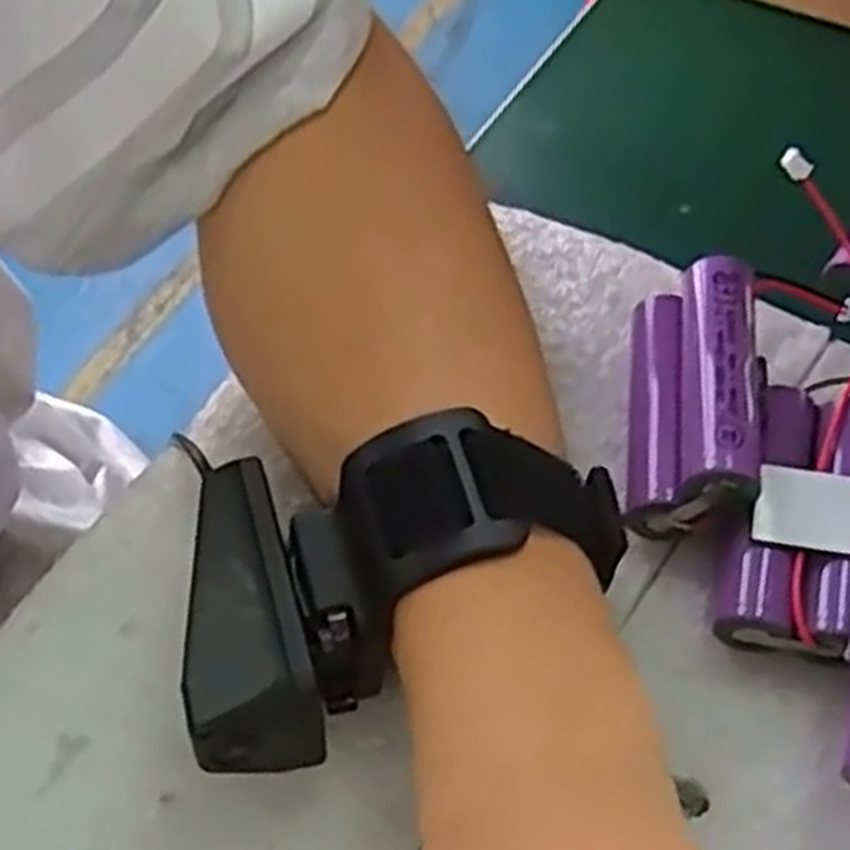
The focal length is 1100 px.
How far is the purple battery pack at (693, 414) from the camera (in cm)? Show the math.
Edges: (693, 263), (693, 527)
Physical span ≈ 6.6 cm
Apparent span = 527 − 263 = 264 px
Depth = focal length × physical span ÷ apparent span = 1100 × 6.6 ÷ 264 = 27.5 cm
